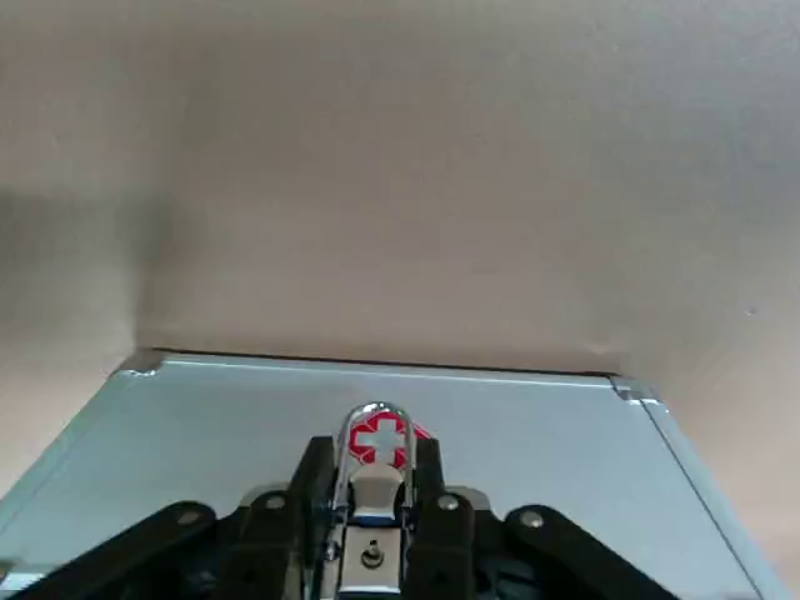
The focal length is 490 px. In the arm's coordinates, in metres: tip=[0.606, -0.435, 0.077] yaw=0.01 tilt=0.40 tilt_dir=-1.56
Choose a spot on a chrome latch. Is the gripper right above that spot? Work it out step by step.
Chrome latch: pixel (378, 431)
Where the gripper would land: (376, 464)
Offset right in the picture ≈ -0.002 m
Offset up in the picture ≈ -0.010 m (as if seen from straight overhead; perspective puts the point's pixel above the landing spot)
Picture right, in the arm's axes = (cos(yaw), sin(yaw)) = (cos(0.01), sin(0.01)) = (1.000, 0.010)
Picture up, in the arm's axes = (-sin(yaw), cos(yaw)) = (-0.010, 1.000)
Move = offset right * picture right + offset up * picture up = -0.002 * (1.000, 0.010) + (-0.010) * (-0.010, 1.000) = (-0.002, -0.010) m
New position = tip + move = (0.606, -0.435) + (-0.002, -0.010) = (0.604, -0.445) m
Length of the move = sqrt((-0.002)^2 + (-0.010)^2) = 0.010 m
Lined up (within 0.02 m)? 0.010 < 0.02, so yes
